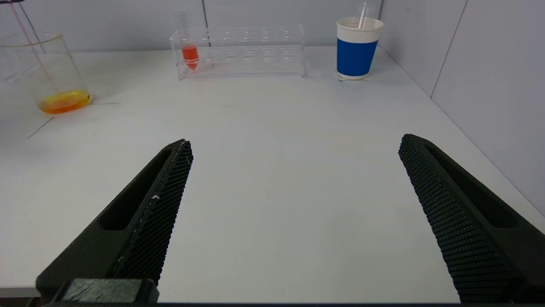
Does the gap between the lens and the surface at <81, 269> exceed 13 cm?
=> No.
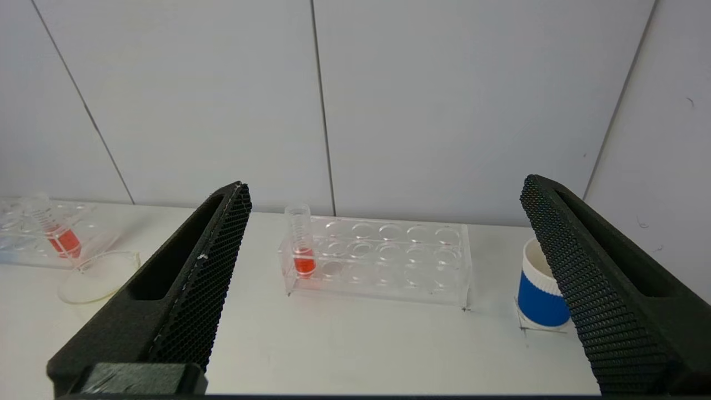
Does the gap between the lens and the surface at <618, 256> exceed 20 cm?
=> No.
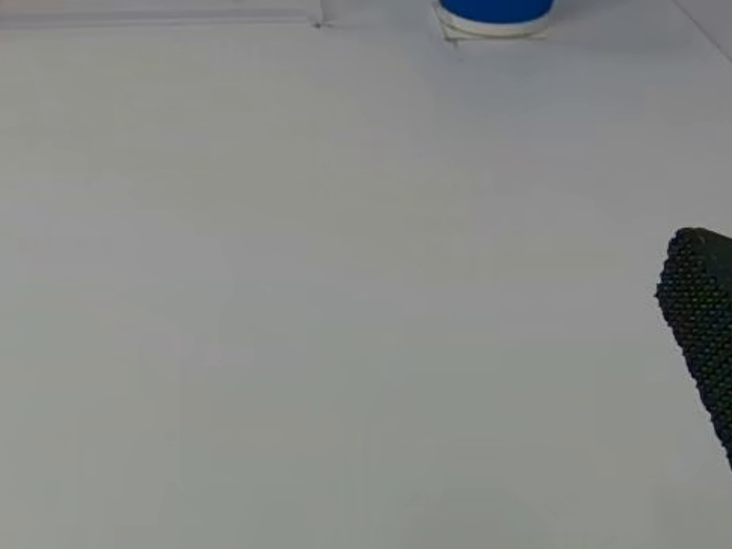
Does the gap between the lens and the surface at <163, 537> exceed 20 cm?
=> Yes.
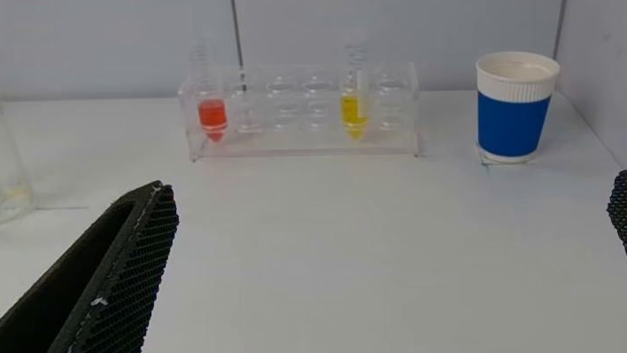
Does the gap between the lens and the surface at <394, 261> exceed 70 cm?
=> No.
